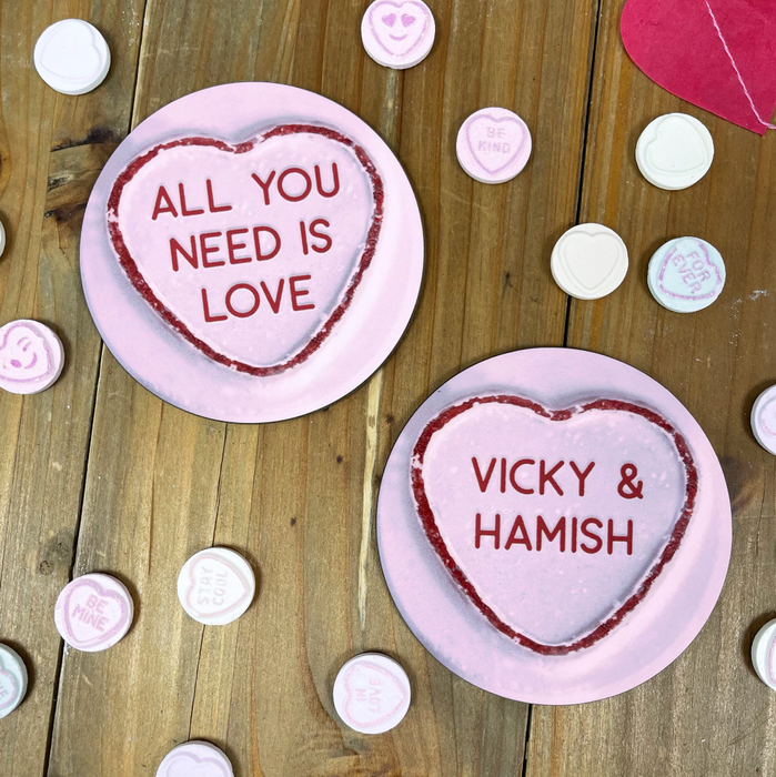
- the scattered sweet at pixel x=590, y=261 depth value: 9.0 inches
- the scattered sweet at pixel x=590, y=261 est. width: 0.8 inches
